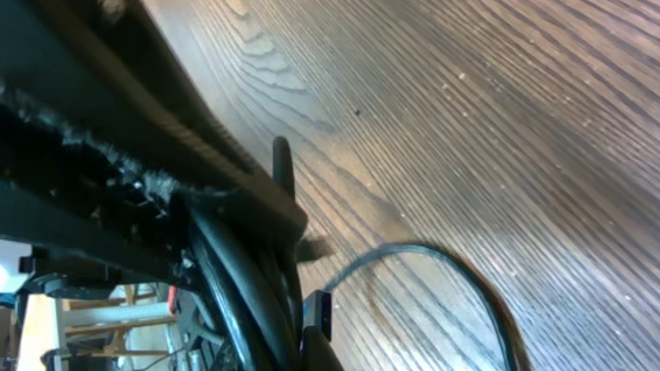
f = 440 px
Farther one, the point at <111, 17> or the point at <565, 264>?
Options: the point at <565, 264> | the point at <111, 17>
the point at <565, 264>
Depth estimate for the point at <427, 180>, please.
Options: 0.055 m | 0.243 m | 0.115 m
0.243 m
Which is nearer to the camera, would you say: the point at <610, 242> or the point at <452, 177>?
Options: the point at <452, 177> | the point at <610, 242>
the point at <610, 242>
